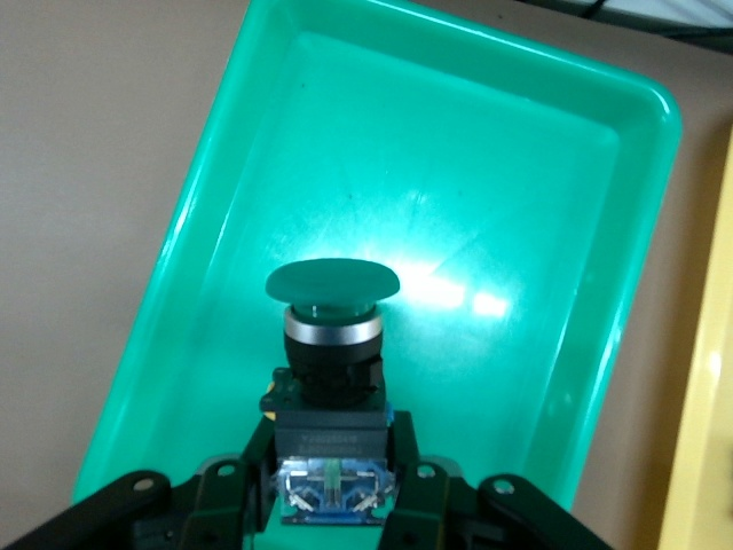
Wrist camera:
Roughly how far is the spot at (62, 65) from the spot at (553, 430) in the actual scene?
Answer:
36.3 centimetres
Could you estimate how far the spot at (252, 134) is from the camera?
Answer:
26.3 centimetres
distance from camera to the spot at (567, 34)?
Answer:
27.0 centimetres
What's the as-the-crow-flies distance from the spot at (430, 205) to the spot at (567, 34)?
Answer:
13.7 centimetres
